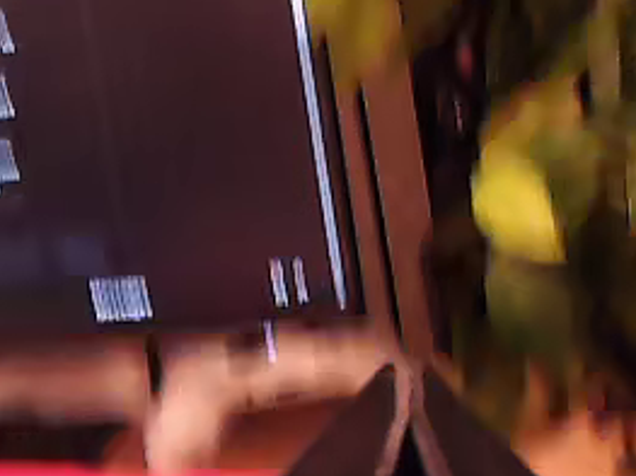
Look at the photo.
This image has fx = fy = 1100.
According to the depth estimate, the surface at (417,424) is 0.114 metres from the camera.
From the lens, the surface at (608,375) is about 0.523 metres away.
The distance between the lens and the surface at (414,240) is 0.591 metres.
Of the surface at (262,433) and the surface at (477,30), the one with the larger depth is the surface at (262,433).
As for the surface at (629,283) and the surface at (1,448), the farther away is the surface at (1,448).
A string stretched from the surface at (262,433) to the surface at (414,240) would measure 0.151 metres.
